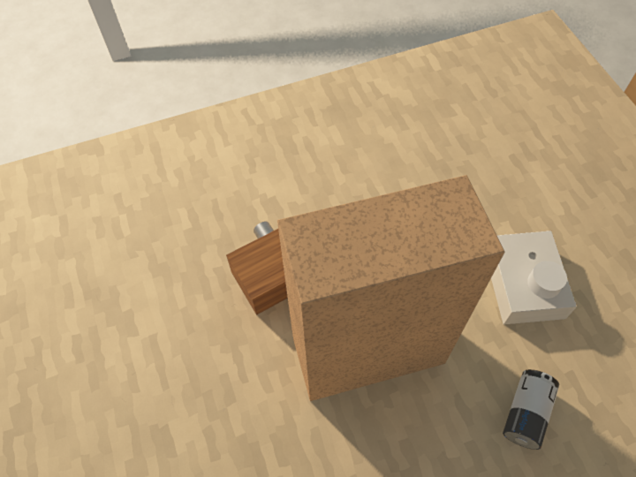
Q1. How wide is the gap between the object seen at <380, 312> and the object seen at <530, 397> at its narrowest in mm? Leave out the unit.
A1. 66

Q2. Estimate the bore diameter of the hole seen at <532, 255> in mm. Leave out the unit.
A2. 9

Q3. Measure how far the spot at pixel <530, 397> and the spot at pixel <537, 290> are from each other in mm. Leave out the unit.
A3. 102

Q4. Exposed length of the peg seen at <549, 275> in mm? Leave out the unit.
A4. 17

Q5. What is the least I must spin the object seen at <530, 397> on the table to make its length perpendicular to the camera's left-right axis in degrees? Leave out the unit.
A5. 27

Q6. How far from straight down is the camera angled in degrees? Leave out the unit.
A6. 30

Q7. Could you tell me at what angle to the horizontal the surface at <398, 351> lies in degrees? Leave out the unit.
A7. 90

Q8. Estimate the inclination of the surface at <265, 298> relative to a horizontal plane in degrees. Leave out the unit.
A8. 89

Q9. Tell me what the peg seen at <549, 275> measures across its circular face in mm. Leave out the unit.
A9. 32

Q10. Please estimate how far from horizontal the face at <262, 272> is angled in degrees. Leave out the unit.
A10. 0

